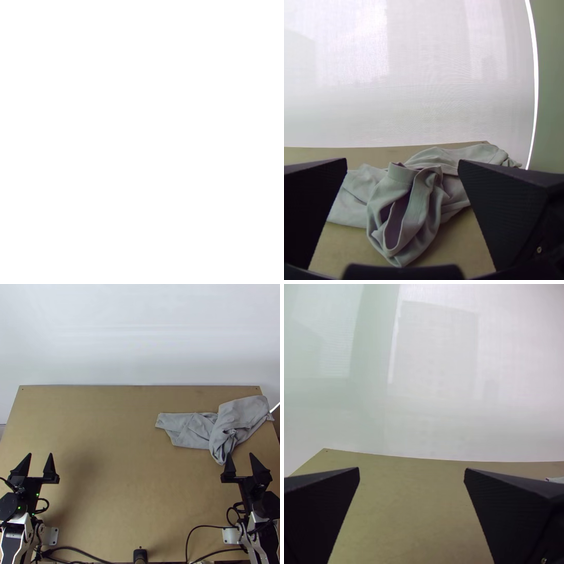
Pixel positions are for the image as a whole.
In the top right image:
| range to the shirt at 404,207 (centimeters) | 21.5 |
| the point at 349,244 camera distance (centimeters) | 20.3 |
| line length the point at 414,64 to the shirt at 404,207 (centimeters) | 45.0 |
